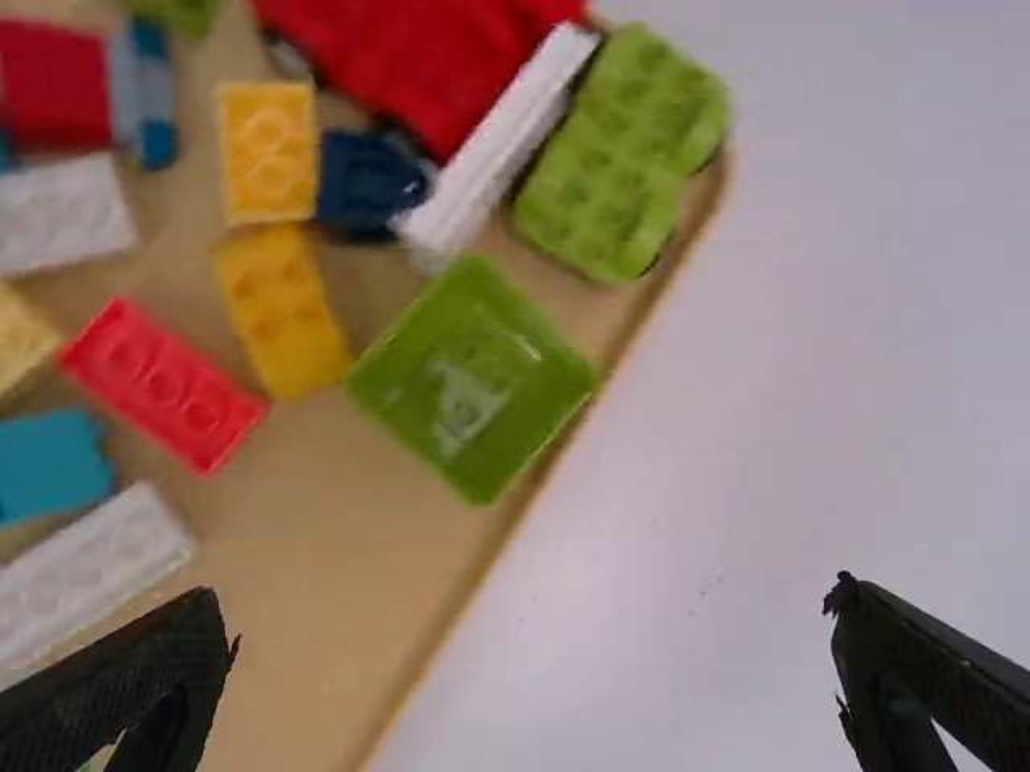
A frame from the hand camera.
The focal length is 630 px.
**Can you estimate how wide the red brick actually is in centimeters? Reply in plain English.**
About 3 centimeters.

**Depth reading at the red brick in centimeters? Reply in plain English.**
Somewhere near 22 centimeters.

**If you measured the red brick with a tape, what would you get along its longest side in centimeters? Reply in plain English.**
Looks like 7 centimeters.

